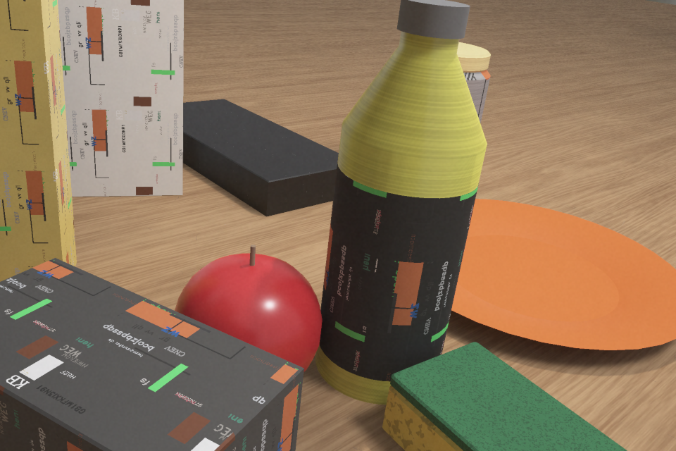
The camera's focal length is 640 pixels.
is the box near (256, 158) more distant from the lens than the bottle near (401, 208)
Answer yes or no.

Yes.

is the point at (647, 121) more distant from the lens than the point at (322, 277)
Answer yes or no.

Yes.

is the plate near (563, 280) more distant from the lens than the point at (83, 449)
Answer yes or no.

Yes.

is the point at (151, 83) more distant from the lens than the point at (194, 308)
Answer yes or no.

Yes.

